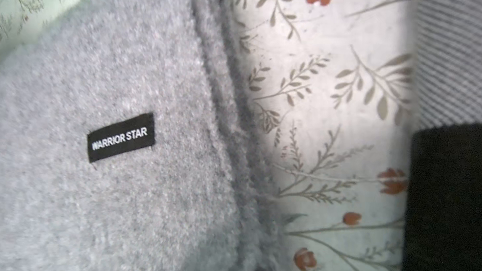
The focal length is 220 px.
open gripper how much for the small black label, in cm? 1.7 centimeters.
